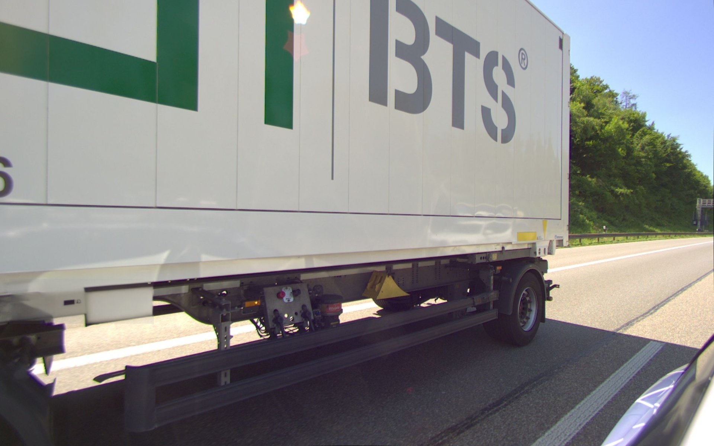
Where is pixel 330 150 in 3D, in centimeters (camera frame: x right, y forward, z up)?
(-15, 249, 44)

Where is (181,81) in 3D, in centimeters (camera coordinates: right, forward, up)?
(-84, 183, 66)

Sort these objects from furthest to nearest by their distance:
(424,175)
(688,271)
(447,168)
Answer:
(688,271) → (447,168) → (424,175)

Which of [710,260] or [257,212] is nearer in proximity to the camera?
[257,212]

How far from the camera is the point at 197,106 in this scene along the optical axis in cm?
188

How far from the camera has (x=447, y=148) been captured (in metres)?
3.33

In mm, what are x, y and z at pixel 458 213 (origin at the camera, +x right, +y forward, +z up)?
(978, 3408, 44)

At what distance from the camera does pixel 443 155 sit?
3.31 m

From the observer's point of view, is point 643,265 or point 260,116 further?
point 643,265

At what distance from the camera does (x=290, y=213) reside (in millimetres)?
2285

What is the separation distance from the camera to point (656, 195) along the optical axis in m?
68.9

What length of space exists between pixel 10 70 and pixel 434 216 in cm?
275

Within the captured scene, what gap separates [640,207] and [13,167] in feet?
258

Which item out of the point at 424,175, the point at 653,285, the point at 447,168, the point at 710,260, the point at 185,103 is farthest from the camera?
the point at 710,260

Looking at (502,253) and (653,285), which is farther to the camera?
(653,285)

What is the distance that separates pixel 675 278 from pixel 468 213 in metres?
10.2

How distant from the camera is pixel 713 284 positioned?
893 centimetres

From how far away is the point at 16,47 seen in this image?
146 cm

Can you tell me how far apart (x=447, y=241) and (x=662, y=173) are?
3941 inches

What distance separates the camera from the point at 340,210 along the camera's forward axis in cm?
252

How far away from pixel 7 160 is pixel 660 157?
3912 inches

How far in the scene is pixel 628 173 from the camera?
2508 inches

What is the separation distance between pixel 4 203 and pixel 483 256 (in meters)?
3.74
